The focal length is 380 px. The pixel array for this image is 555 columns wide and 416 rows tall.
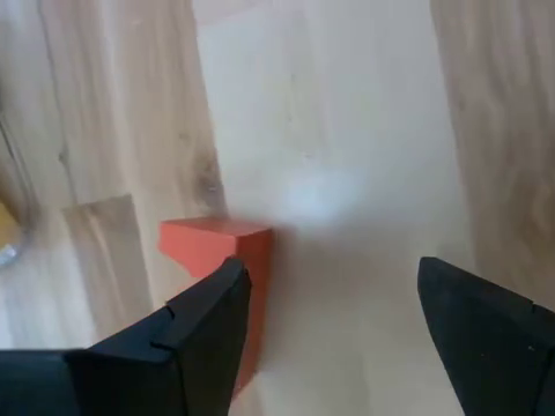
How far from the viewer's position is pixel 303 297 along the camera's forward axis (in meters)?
0.143

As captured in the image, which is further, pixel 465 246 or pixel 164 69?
pixel 164 69

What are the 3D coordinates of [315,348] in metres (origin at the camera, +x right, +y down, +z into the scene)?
(0.014, 0.054, 0.142)

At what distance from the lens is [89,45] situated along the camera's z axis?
172 millimetres

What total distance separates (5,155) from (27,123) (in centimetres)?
2.1

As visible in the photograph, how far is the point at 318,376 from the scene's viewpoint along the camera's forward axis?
142 mm

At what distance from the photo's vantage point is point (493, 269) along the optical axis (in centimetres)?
12.0

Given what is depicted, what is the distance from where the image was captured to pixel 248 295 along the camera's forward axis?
9.9 centimetres

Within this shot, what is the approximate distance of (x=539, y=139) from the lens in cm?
11.4

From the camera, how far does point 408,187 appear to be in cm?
12.8

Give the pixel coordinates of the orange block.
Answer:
[220, 260]

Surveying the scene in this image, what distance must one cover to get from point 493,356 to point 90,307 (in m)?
0.169

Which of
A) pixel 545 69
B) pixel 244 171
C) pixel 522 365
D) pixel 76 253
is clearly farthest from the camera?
pixel 76 253

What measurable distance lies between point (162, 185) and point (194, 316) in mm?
102

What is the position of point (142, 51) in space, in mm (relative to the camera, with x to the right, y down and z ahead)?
(-57, -67, 163)

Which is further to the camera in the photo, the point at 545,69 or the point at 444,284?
the point at 545,69

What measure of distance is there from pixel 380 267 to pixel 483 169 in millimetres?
48

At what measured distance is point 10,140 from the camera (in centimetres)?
19.1
